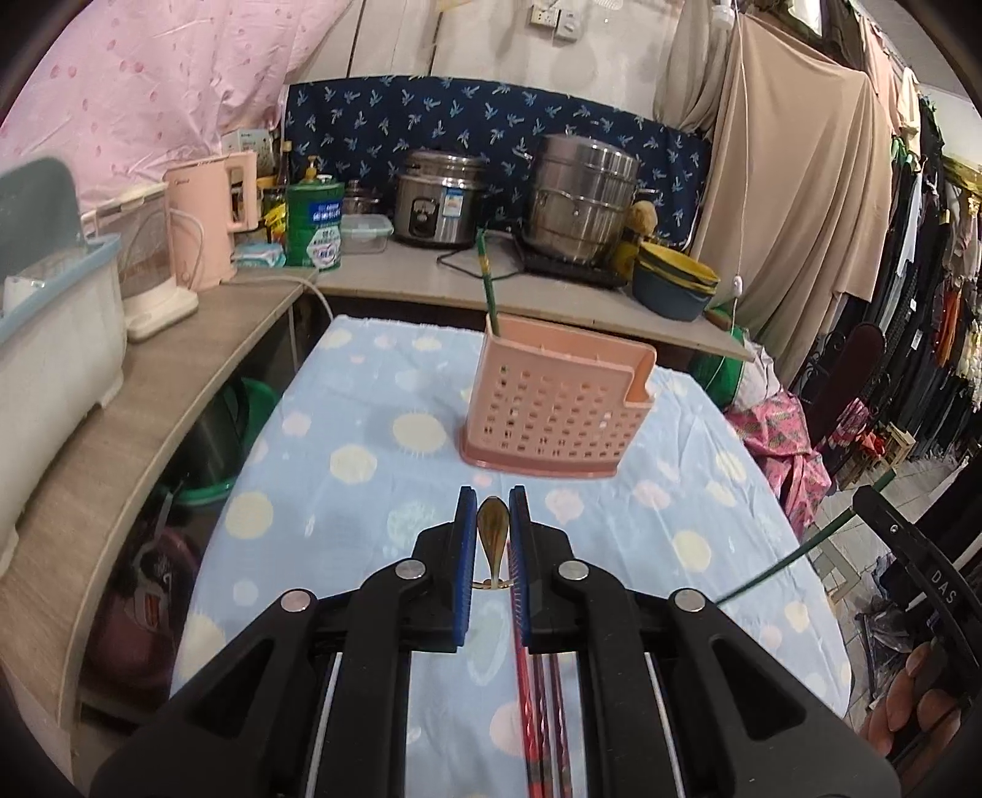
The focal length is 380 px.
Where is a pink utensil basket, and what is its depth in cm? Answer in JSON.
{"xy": [560, 400], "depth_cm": 34.7}
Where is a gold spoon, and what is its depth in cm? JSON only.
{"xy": [492, 516], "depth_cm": 12.2}
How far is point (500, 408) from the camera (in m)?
0.355
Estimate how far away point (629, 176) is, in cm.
76.7
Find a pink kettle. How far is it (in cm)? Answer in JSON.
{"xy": [202, 223], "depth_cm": 45.4}
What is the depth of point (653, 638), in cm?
5.9
